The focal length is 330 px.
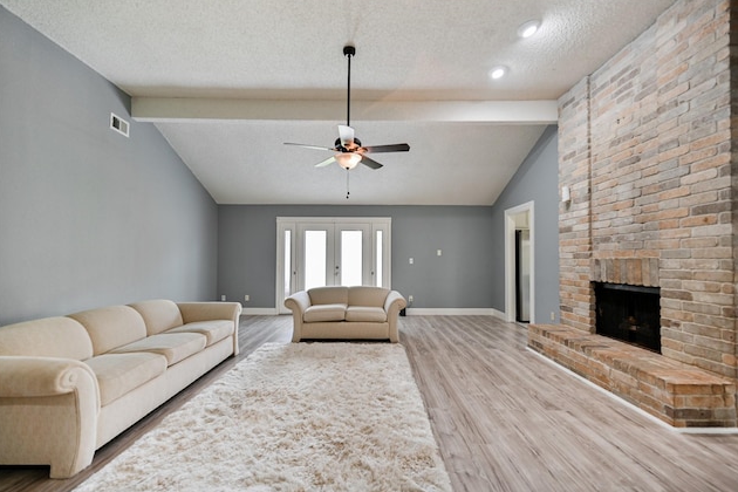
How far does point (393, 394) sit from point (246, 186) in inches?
205

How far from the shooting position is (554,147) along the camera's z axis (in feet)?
15.5

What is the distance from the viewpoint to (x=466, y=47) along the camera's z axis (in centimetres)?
323

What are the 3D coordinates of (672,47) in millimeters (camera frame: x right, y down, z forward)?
(2523, -1649, 2770)

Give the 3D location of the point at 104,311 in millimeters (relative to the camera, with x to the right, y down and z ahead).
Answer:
(-2447, 602, 3097)

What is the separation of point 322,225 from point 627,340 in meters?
5.48

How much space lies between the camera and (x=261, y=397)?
9.19 ft

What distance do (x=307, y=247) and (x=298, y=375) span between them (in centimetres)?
418

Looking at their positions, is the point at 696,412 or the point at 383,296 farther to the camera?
the point at 383,296

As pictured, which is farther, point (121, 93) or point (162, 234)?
point (162, 234)

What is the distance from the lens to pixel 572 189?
415 centimetres

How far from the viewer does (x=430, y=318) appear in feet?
22.2

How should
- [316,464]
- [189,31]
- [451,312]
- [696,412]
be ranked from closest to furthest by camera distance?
[316,464], [696,412], [189,31], [451,312]

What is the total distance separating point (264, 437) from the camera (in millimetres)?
2176

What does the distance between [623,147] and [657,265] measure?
124cm

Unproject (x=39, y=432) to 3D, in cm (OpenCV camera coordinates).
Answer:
(-181, 103, 184)

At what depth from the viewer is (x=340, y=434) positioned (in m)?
2.22

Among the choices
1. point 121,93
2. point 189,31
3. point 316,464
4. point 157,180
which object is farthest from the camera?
point 157,180

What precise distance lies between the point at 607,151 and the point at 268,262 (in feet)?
20.1

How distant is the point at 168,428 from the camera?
7.50ft

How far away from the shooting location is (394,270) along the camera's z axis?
285 inches

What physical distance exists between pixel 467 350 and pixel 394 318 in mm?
1058

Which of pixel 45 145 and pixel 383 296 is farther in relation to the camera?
pixel 383 296
